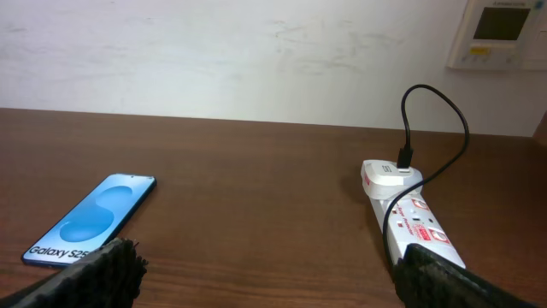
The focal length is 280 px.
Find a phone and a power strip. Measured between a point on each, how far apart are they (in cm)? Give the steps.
Phone: at (91, 223), depth ≈ 32.4 cm
Power strip: at (414, 227), depth ≈ 31.4 cm
Gap across the image ≈ 37.5 cm
Depth gap = 32.4 - 31.4 = 1.0 cm
Total distance = √(gap across the image² + depth gap²) = √(37.5² + 1.0²) = 37.5 cm
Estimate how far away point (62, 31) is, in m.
0.554
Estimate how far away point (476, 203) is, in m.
0.401
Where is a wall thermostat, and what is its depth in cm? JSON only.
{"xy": [498, 21], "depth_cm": 49.7}
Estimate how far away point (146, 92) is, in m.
0.609
